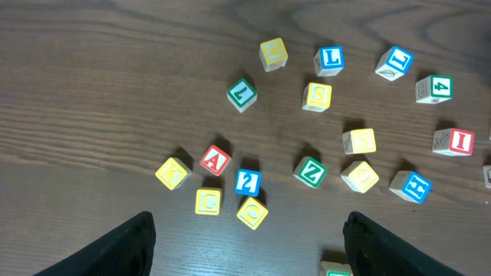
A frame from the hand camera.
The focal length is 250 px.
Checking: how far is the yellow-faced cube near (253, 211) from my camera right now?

About 30.9 centimeters.

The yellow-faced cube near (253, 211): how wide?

That'd be about 3.1 centimeters.

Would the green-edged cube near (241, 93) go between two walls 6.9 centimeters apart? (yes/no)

Yes

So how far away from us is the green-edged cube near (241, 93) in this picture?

About 32.4 centimeters from the camera.

